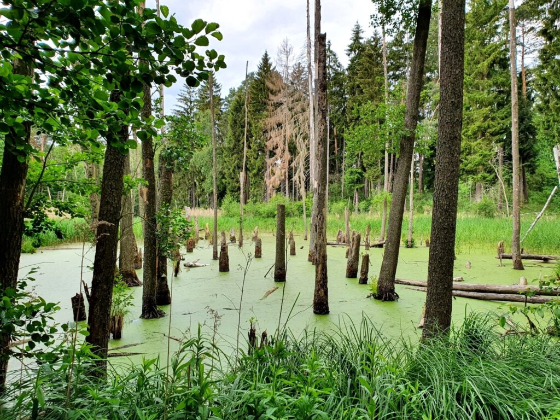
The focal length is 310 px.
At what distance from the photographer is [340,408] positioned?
180 cm

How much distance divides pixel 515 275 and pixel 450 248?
5.22 meters

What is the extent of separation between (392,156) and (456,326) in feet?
69.2

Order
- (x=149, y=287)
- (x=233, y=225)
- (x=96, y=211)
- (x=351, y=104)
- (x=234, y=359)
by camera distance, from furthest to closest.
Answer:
1. (x=351, y=104)
2. (x=233, y=225)
3. (x=96, y=211)
4. (x=149, y=287)
5. (x=234, y=359)

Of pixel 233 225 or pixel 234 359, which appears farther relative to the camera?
pixel 233 225

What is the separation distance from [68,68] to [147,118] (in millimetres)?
746

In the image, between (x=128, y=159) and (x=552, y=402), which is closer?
(x=552, y=402)

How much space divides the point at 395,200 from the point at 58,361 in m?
5.06

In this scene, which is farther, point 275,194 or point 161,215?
point 275,194

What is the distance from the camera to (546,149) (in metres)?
18.4

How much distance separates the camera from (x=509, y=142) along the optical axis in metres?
20.1

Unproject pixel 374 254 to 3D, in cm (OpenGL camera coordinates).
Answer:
(324, -153, -1060)

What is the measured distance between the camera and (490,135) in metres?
19.2

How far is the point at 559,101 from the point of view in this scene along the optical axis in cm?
1249

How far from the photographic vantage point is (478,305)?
5.24m

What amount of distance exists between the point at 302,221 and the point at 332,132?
1271cm

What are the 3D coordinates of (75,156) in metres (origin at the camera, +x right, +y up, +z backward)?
(-1.97, 0.51, -2.98)

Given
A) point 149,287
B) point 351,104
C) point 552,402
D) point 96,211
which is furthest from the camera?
point 351,104

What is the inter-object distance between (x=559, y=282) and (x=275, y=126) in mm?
19412

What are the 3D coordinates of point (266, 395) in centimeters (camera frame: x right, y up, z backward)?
(-8, -106, -176)

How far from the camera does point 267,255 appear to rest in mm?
10797

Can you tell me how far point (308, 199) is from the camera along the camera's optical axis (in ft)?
64.3

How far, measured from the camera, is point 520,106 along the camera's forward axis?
62.5 ft
